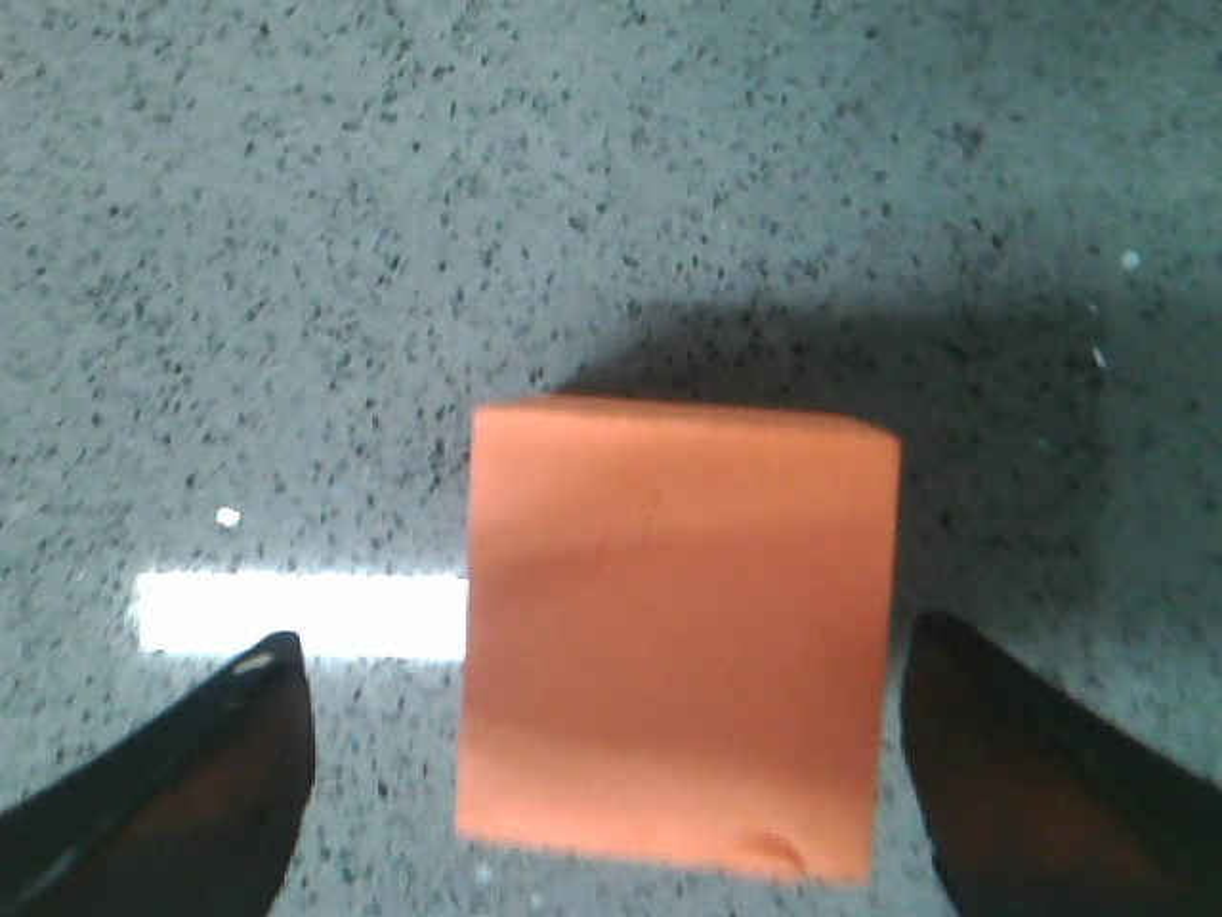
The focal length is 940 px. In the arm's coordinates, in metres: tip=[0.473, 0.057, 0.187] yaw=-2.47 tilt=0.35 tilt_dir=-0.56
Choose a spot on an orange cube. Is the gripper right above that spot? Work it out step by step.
Orange cube: pixel (680, 562)
Spot straight below the gripper: (642, 657)
Gap right in the image ≈ 0.006 m
Gap up in the image ≈ 0.014 m
Image right, in the arm's axes = (cos(yaw), sin(yaw)) = (cos(-2.47), sin(-2.47)) = (-0.783, -0.622)
Image up, in the arm's axes = (-sin(yaw), cos(yaw)) = (0.622, -0.783)
Move = gap right * image right + gap up * image up = 0.006 * (-0.783, -0.622) + 0.014 * (0.622, -0.783) = (0.004, -0.015) m
Goal = tip + move = (0.473, 0.057) + (0.004, -0.015) = (0.477, 0.042) m
Length of the move = sqrt(0.004^2 + (-0.015)^2) = 0.016 m
Lined up (within 0.02 m)? 0.016 < 0.02, so yes
